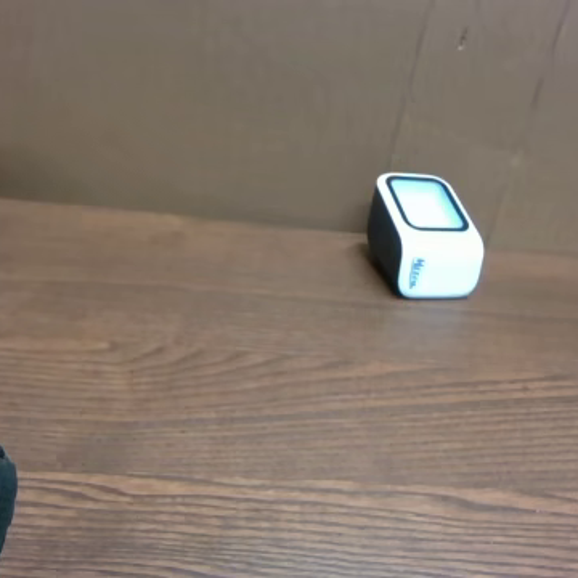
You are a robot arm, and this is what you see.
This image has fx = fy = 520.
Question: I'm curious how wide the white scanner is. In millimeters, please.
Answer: Approx. 118 millimetres

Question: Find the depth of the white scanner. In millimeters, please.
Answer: Approx. 494 millimetres

